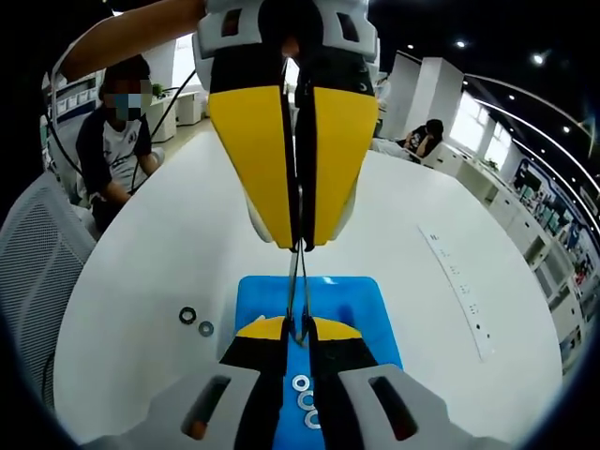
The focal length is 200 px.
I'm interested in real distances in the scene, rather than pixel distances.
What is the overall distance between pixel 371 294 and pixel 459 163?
3071mm

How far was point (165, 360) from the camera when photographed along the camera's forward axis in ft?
0.394

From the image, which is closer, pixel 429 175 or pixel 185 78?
pixel 429 175

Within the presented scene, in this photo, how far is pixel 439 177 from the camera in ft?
2.233

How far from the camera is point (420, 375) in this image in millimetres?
142

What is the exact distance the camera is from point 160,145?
2.336m

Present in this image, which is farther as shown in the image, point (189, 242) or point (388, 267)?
point (388, 267)

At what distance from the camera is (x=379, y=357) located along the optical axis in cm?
13.3

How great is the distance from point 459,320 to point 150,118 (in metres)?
3.754

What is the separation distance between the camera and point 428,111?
2775mm

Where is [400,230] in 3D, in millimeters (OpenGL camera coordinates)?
(180, -2, -331)

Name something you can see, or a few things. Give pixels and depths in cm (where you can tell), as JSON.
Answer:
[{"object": "person", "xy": [116, 142]}, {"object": "container", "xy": [361, 309], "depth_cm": 17.7}]

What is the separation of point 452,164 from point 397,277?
3.117m

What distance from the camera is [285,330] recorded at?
0.089 m

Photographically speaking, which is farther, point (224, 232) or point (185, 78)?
point (185, 78)

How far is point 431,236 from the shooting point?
336mm

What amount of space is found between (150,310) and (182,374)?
0.255 ft

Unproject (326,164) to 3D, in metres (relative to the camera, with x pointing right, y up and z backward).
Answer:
(0.007, 0.017, -0.051)
